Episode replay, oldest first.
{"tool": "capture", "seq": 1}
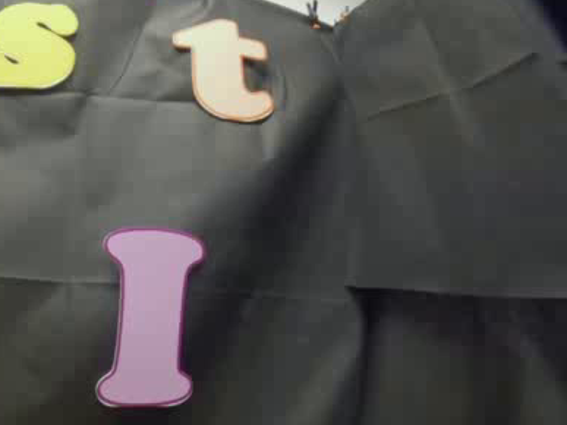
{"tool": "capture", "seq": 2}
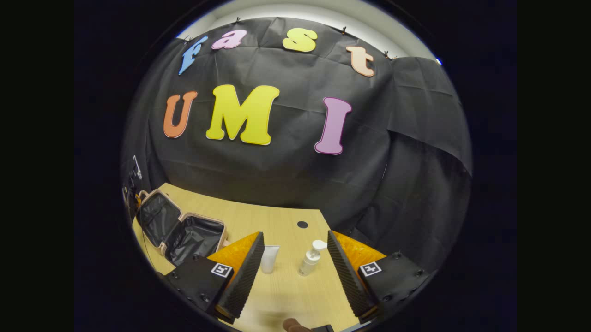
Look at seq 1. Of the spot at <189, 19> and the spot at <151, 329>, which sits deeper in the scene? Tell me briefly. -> The spot at <189, 19>, by depth.
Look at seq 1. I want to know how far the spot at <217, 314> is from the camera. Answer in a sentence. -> It's 30.8 inches away.
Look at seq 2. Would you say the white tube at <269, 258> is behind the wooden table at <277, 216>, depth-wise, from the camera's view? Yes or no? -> no
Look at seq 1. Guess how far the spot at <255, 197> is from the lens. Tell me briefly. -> Estimated at 34.7 inches.
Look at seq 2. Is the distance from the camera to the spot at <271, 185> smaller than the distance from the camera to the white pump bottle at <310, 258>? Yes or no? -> no
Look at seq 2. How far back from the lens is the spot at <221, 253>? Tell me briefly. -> About 3.6 inches from the camera.
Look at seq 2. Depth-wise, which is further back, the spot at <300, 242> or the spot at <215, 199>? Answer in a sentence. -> The spot at <215, 199>, it's more distant.
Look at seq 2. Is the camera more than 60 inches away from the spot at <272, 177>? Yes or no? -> no
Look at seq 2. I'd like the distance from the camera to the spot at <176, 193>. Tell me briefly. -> Estimated at 26.5 inches.
